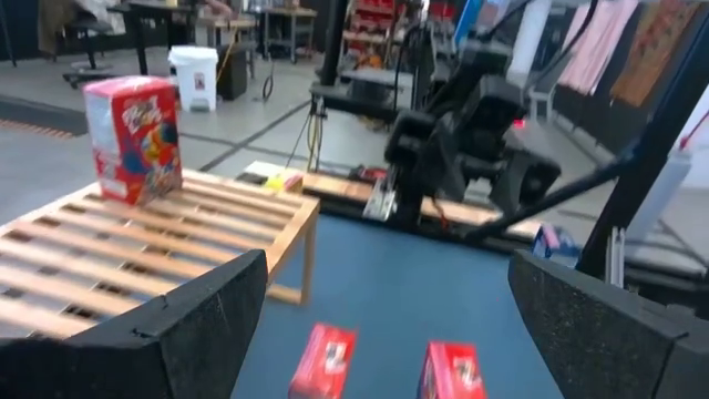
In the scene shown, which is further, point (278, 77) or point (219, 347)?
point (278, 77)

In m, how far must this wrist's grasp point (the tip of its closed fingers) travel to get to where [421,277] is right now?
0.519

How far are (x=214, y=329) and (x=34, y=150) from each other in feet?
11.252

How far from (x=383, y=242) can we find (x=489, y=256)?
8.07 inches

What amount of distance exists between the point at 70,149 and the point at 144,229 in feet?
10.028

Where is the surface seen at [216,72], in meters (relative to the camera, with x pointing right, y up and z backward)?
(-1.581, 1.459, -4.001)

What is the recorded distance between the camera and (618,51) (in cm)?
440.8

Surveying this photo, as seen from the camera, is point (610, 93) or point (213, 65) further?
point (610, 93)

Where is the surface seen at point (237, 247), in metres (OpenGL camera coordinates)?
(-0.117, -0.044, -0.350)

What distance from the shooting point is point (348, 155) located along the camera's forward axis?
320.2 centimetres

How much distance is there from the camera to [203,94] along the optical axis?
379.8 centimetres

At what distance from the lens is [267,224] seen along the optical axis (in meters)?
0.396

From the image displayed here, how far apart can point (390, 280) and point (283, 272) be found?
17.5cm

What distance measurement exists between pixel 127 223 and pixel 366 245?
401 millimetres

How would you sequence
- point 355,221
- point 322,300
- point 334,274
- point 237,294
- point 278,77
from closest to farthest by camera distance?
point 237,294 → point 322,300 → point 334,274 → point 355,221 → point 278,77

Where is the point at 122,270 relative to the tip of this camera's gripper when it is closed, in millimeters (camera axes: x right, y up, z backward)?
(-207, -38, -188)

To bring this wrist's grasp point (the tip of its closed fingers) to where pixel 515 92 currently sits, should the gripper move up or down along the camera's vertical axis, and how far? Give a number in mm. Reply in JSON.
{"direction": "up", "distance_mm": 131}

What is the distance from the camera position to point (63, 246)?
31.4cm

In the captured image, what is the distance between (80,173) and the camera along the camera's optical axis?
238.6 cm

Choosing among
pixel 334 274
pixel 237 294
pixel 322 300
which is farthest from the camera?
pixel 334 274

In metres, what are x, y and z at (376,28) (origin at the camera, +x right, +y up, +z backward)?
(0.306, 2.891, -5.921)

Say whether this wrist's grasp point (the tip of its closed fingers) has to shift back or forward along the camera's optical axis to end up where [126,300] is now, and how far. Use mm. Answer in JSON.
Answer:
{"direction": "forward", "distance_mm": 163}

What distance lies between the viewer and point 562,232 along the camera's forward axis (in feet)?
1.813

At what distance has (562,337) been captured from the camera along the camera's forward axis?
83mm

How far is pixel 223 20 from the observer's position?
437.1 cm

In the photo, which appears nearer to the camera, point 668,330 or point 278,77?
point 668,330

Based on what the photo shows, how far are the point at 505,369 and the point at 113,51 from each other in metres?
5.839
